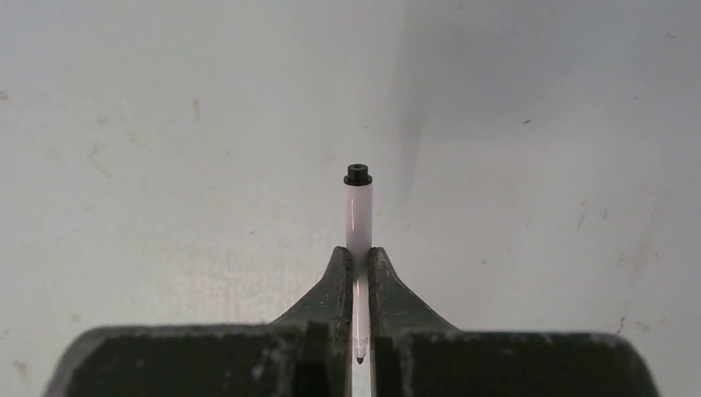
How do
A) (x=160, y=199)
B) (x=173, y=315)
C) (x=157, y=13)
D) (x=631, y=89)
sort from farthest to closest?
1. (x=173, y=315)
2. (x=160, y=199)
3. (x=157, y=13)
4. (x=631, y=89)

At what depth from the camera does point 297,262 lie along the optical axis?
213 millimetres

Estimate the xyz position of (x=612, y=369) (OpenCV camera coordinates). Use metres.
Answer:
(0.022, 0.014, 0.032)

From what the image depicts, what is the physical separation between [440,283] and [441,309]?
0.016 metres

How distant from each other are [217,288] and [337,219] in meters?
0.085

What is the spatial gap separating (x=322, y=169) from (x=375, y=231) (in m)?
0.041

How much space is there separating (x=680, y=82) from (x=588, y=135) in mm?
39

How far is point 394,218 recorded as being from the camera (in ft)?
0.642

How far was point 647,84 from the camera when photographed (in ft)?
0.519

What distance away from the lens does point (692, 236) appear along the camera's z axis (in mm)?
175

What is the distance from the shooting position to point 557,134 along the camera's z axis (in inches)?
6.71

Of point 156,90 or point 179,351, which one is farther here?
point 156,90

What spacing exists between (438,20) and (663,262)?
15.6 centimetres

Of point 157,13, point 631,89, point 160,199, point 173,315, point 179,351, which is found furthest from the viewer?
point 173,315

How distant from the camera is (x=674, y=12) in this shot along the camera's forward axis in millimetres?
149

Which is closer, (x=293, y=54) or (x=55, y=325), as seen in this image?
(x=293, y=54)

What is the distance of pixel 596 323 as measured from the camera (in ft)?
0.648

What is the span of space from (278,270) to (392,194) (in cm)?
7.7

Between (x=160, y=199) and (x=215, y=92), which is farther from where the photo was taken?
(x=160, y=199)

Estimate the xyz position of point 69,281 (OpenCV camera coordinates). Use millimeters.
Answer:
(-172, 51, 243)

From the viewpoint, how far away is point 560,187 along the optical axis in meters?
0.178

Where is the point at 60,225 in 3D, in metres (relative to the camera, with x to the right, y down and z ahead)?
(-0.167, 0.016, 0.230)

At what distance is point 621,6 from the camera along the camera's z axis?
0.496 ft
